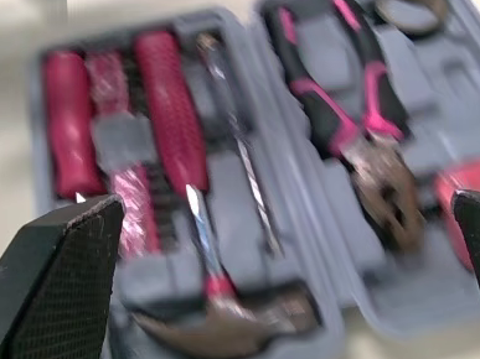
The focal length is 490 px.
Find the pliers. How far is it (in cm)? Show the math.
Position in the image: (365, 144)
Opposite edges: (312, 141), (402, 104)
Size in the image = √((402 − 312)² + (141 − 104)²) = 97 px
Actual size ≈ 4.9 cm
Depth = focal length × actual size / size in the image = 490 × 4.9 / 97 = 24.8 cm
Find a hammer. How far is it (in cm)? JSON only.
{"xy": [236, 331], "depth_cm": 19.9}
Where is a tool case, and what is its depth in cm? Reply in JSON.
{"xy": [478, 98], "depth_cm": 24.6}
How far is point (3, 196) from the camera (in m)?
0.249
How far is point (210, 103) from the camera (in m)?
0.257
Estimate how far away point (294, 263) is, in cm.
21.0
